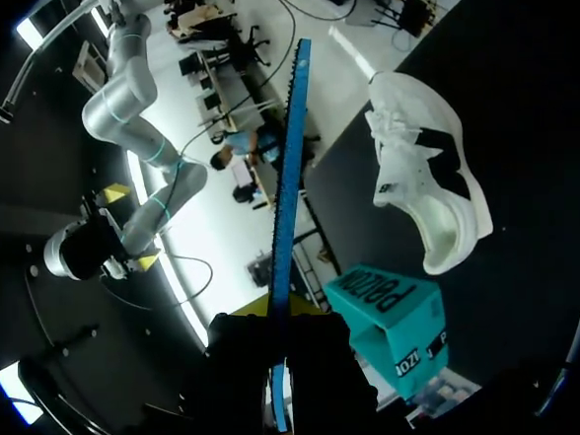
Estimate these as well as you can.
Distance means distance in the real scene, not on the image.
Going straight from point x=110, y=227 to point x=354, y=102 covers 1.66m.
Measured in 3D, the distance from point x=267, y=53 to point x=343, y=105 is 1.60m.
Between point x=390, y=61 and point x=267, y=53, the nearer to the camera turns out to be point x=390, y=61.
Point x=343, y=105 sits 1.52m from the camera.
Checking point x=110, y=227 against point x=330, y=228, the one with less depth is point x=110, y=227.
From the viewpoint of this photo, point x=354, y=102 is 1.38m away.
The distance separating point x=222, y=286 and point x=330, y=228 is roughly 2.73m.
